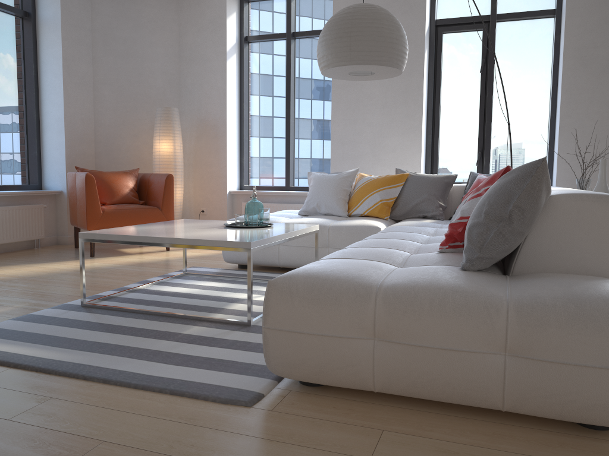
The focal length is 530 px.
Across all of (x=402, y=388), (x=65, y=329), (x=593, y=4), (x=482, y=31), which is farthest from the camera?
(x=482, y=31)

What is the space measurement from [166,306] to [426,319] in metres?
1.85

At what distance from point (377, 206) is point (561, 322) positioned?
2.93 m

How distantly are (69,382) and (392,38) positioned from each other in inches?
101

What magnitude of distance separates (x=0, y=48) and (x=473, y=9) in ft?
16.4

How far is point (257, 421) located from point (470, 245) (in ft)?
3.23

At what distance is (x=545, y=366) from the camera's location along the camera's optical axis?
1582 millimetres

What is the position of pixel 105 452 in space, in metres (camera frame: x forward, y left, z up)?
(1.48, 0.56, -0.63)

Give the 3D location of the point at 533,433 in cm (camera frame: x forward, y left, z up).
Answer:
(162, -70, -63)

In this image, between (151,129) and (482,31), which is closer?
(482,31)

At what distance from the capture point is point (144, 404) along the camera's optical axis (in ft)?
5.88

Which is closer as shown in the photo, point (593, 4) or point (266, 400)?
point (266, 400)

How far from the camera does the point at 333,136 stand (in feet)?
19.2

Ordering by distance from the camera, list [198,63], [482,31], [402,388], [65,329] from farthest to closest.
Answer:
[198,63]
[482,31]
[65,329]
[402,388]

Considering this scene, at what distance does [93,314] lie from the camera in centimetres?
287

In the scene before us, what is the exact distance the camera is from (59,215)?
5.81 meters

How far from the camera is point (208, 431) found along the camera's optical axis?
160cm

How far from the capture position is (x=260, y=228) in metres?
3.33

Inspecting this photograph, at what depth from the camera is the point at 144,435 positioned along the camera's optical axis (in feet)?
5.17

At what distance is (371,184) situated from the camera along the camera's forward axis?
4.58m

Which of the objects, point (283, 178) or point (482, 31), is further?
point (283, 178)

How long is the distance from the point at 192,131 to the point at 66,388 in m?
4.91

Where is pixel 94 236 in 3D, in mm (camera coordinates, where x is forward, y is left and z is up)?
(2984, 1190, -49)
